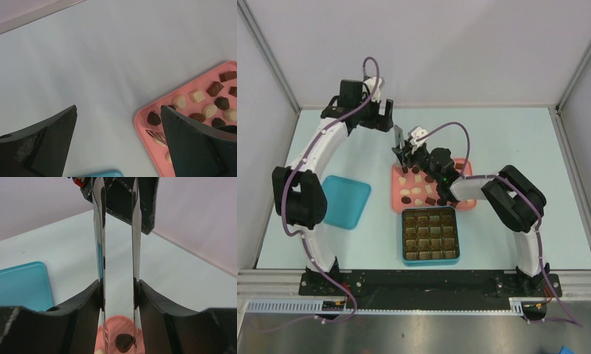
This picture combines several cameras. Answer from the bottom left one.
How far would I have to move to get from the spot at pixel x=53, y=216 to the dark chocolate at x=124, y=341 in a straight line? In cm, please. 54.0 centimeters.
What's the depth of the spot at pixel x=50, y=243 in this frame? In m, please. 0.450 meters.
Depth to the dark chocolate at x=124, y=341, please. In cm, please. 24.6 centimeters.
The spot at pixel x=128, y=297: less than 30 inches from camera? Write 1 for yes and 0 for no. 1
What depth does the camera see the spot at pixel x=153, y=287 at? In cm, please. 34.8 centimeters.
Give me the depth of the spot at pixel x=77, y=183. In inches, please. 4.6 inches.
